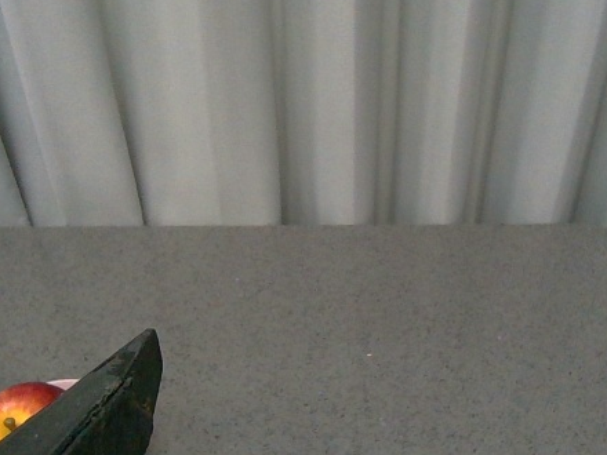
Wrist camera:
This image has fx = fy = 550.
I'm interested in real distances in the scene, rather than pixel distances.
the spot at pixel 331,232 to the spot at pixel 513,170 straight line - 244 millimeters
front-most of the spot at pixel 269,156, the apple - the apple
